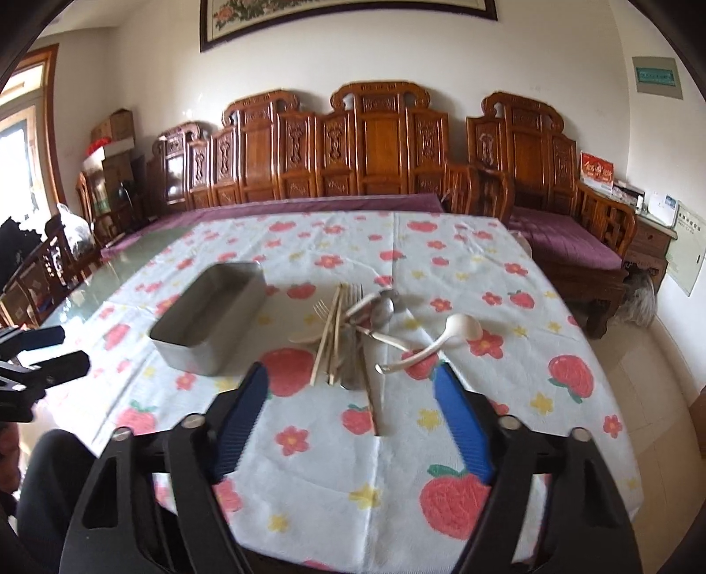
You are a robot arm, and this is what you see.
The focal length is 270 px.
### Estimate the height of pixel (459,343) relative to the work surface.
Measured up from the work surface, pixel (459,343) is at 0.0 cm.

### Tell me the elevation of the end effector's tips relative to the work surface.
The tool tip's height over the work surface is 14.9 cm.

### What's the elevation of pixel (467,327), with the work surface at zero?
Relative to the work surface, the height of pixel (467,327) is 2.0 cm.

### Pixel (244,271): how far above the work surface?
Measured up from the work surface, pixel (244,271) is at 3.6 cm.

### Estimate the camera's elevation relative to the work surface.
The lens's height over the work surface is 25.4 cm.

